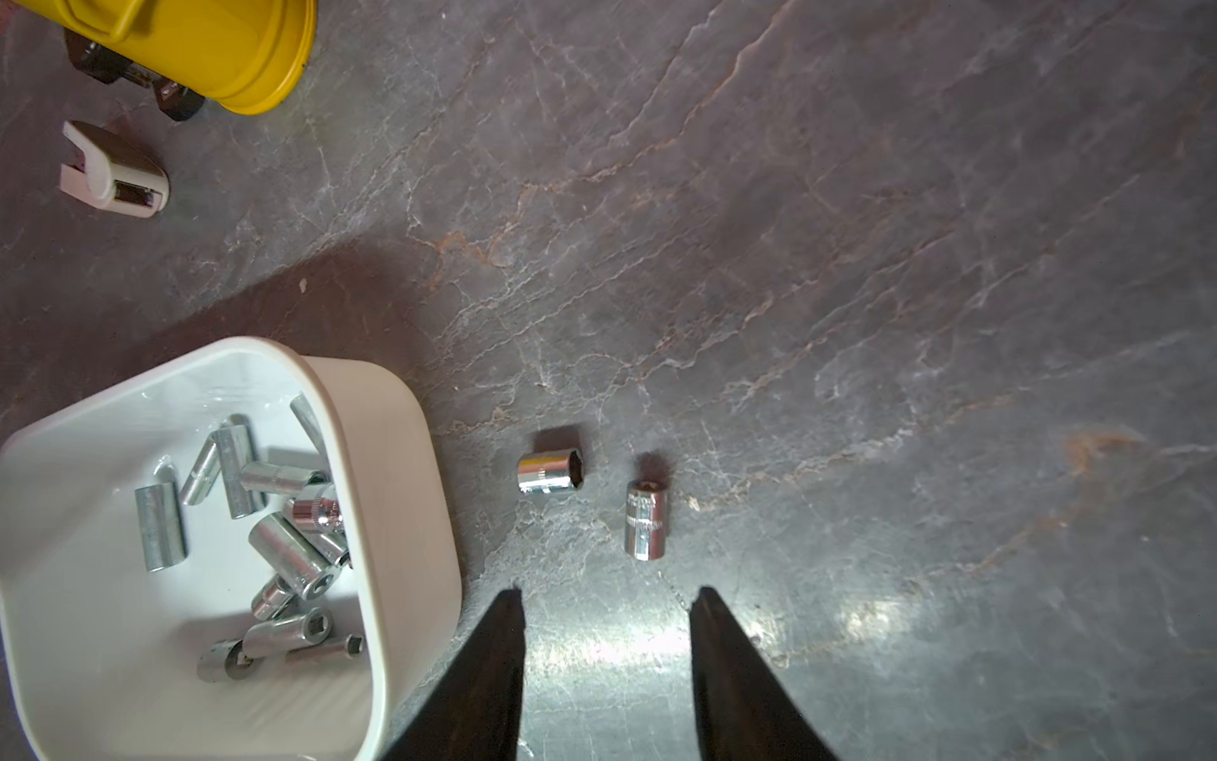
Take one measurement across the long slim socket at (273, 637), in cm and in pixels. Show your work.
True span ≈ 5.0 cm
Edges: (242, 646), (330, 622)
Span in pixels = √((330 - 242)² + (646 - 622)²) = 91 px
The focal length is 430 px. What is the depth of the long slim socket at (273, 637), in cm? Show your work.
Depth = focal length · true span / span in pixels = 430 · 5.0 / 91 = 23.6 cm
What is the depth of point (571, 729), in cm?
19.6
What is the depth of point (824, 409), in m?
0.161
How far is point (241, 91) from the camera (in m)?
0.228
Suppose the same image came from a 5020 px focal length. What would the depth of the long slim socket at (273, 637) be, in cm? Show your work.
Depth = focal length · true span / span in pixels = 5020 · 5.0 / 91 = 275.8 cm
